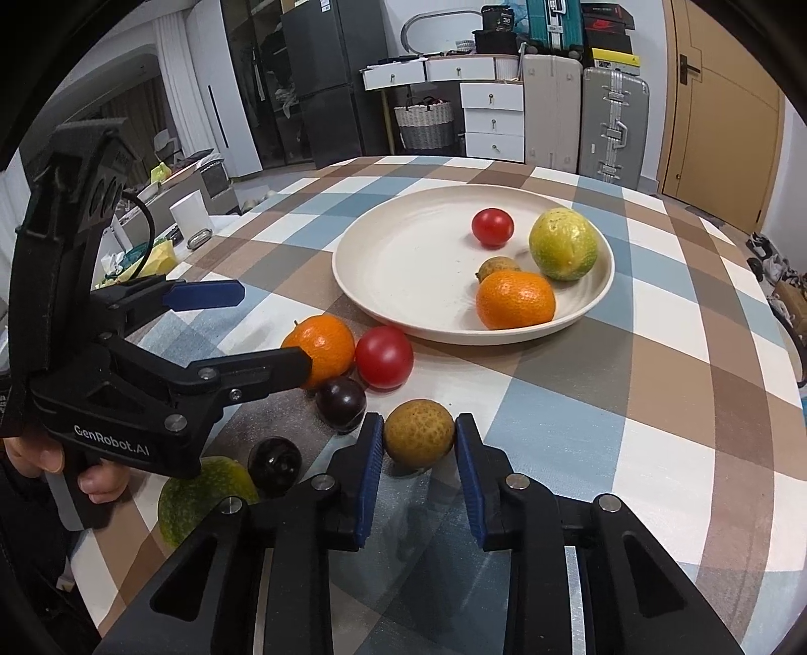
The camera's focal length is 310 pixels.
1. Leave the rightmost of the two items and take the other. Which one gets taken, the green fruit near (561,235) or the red tomato near (385,357)?
The red tomato
2. If a scanner bar swept this photo starting at its right side, which would it pass over later, the red tomato near (385,357) or the green fruit near (561,235)?
The red tomato
